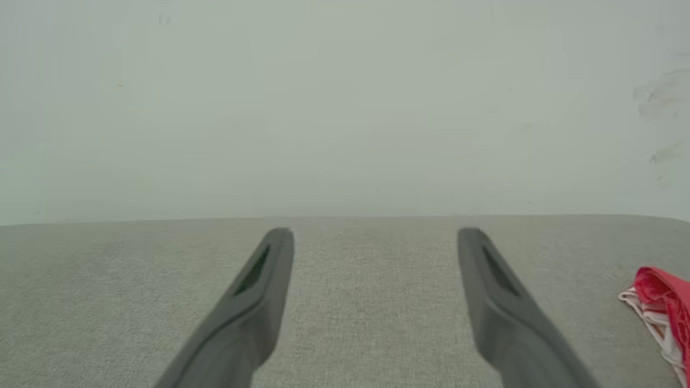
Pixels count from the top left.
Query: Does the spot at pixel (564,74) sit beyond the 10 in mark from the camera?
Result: yes
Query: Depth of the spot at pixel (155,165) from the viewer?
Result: About 76.0 cm.
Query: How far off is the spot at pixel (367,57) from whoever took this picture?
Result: I'd say 62.6 cm.
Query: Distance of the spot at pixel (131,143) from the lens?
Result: Depth: 75.2 cm.
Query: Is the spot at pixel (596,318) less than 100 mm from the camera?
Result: no
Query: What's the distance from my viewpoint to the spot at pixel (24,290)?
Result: Estimated at 40.5 cm.
